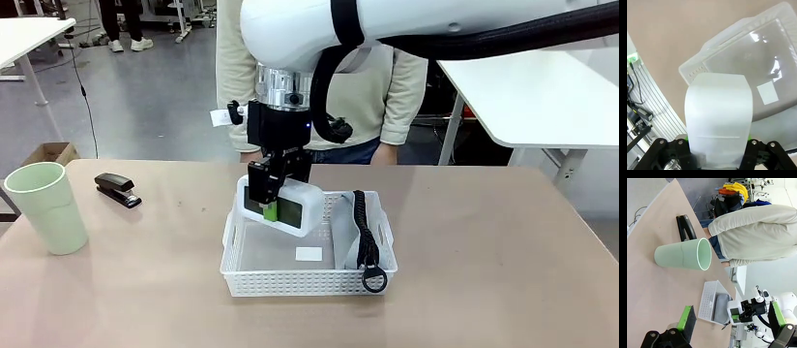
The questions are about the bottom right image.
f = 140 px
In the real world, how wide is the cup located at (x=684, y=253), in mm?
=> roughly 72 millimeters
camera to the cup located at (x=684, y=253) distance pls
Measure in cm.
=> roughly 33.3 centimeters
